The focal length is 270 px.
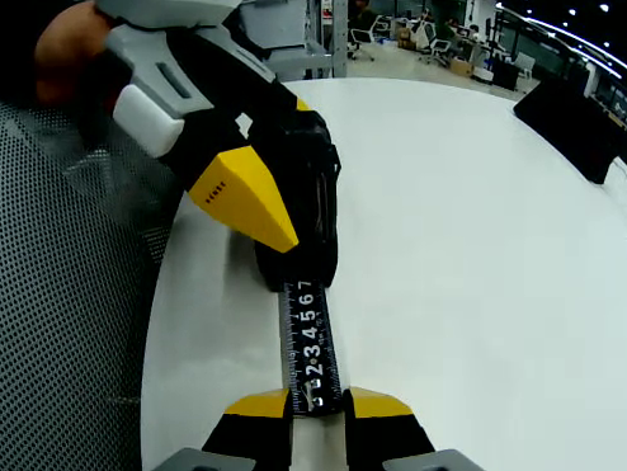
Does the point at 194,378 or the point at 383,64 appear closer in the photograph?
the point at 194,378

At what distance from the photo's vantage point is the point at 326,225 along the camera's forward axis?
0.133 m

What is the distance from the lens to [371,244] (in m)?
0.182

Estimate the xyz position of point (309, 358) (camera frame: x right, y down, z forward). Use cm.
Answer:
(-0.2, 6.0, 12.2)

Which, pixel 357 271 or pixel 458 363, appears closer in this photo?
pixel 458 363

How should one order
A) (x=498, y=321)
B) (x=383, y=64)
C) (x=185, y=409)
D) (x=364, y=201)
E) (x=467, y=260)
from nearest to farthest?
(x=185, y=409)
(x=498, y=321)
(x=467, y=260)
(x=364, y=201)
(x=383, y=64)

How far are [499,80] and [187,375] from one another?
4.982 metres

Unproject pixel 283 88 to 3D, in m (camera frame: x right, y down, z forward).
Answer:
(-0.020, -0.102, 0.165)

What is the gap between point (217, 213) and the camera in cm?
10.6

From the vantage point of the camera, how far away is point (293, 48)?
3.095 ft

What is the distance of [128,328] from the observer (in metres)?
0.156

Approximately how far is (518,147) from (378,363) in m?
0.373

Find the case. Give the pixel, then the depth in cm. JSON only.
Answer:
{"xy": [303, 212], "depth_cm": 12.8}

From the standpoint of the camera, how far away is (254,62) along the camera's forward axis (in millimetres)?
156

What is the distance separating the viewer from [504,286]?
155 millimetres

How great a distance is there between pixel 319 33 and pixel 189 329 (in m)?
1.501

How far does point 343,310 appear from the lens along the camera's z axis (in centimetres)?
15.1

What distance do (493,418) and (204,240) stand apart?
0.739ft
